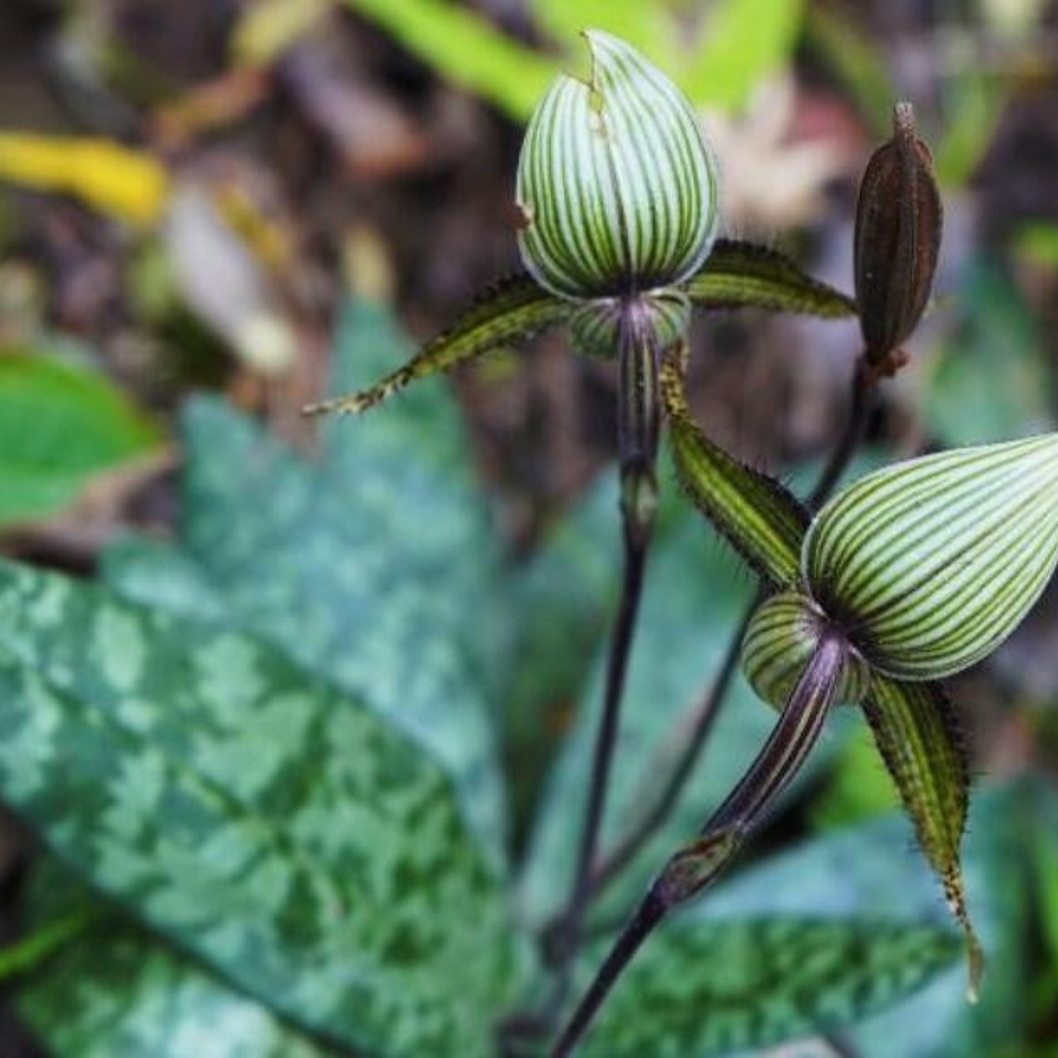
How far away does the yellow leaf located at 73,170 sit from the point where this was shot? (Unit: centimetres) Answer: That's 65.6 centimetres.
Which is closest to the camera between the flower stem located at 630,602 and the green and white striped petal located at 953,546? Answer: Should be the green and white striped petal.
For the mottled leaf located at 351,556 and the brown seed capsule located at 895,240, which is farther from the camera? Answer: The farther one is the mottled leaf.
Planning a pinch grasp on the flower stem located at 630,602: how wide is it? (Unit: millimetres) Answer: Around 3 millimetres across.
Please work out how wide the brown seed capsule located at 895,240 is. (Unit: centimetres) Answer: Around 1.3 centimetres, I'd say.
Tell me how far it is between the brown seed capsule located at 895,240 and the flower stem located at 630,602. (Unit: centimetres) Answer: Around 7.8 centimetres, point to point.
